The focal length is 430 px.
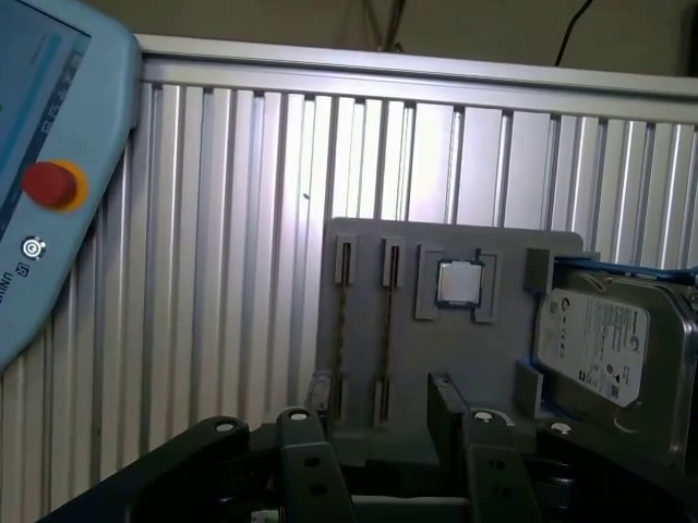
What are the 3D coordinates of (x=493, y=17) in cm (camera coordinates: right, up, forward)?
(34.2, 59.4, 101.7)

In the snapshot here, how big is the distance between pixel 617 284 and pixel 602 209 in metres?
0.125

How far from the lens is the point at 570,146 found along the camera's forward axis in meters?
0.346

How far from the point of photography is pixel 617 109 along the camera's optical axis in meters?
0.345

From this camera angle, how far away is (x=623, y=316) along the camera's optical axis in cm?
24.5

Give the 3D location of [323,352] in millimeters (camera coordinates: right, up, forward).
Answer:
(-21, -69, 348)

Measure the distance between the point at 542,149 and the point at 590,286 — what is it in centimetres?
12.7

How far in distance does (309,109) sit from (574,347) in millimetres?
261

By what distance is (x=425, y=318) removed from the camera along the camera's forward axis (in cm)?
34.5

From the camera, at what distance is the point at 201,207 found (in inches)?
13.49

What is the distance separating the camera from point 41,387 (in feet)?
1.149

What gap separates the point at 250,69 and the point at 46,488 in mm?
385

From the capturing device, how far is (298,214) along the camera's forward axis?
1.133ft

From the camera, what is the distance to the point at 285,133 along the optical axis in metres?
0.340

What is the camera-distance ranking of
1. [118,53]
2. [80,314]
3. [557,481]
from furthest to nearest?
[80,314]
[118,53]
[557,481]

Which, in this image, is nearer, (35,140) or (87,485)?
(35,140)

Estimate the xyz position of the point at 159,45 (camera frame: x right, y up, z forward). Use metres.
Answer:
(-0.146, 0.170, 0.327)

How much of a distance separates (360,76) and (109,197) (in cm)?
22.1

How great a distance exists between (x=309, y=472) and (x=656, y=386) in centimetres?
21.4

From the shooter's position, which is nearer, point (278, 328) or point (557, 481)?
point (557, 481)

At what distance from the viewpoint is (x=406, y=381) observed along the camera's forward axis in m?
0.348

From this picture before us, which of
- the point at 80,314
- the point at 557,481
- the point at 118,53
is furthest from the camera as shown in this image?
the point at 80,314
